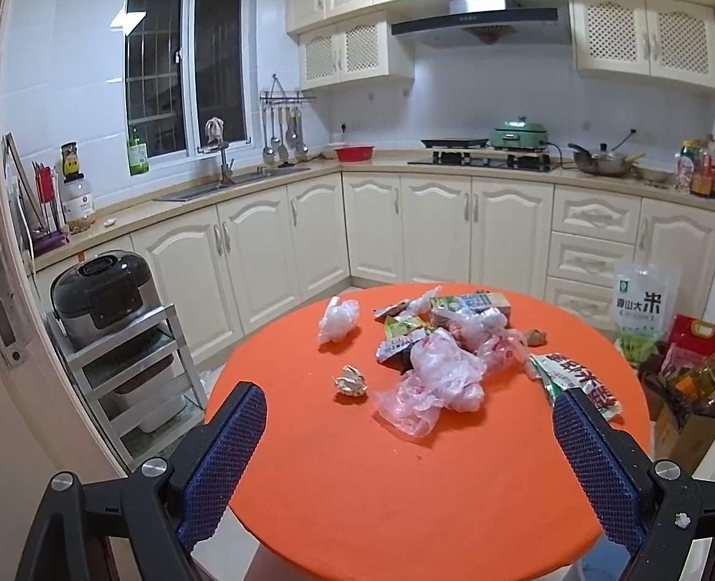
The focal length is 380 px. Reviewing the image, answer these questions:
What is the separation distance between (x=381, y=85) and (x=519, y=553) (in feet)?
8.639

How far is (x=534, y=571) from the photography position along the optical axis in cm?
20.8

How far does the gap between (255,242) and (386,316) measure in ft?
4.352

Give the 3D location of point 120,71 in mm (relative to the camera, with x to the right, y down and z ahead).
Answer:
(-1296, -1118, 1475)

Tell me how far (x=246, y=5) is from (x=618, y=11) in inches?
85.25

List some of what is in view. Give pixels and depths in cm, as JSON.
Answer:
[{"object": "flimsy plastic bags", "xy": [437, 377], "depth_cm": 40.4}]

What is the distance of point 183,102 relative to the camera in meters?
1.889

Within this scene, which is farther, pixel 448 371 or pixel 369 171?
pixel 369 171

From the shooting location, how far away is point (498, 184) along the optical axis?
1589mm

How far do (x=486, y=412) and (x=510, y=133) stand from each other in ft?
5.103

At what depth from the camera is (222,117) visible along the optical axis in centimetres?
211.1

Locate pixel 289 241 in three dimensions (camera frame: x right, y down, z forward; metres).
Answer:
(-0.355, -0.252, 1.948)

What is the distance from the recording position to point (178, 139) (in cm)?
196.5

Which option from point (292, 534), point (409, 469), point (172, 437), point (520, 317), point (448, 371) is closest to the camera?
point (292, 534)

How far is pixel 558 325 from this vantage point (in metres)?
0.526

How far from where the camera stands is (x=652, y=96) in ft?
4.384

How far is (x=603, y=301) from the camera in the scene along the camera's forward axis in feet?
4.764

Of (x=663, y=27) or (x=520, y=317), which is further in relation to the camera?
(x=663, y=27)
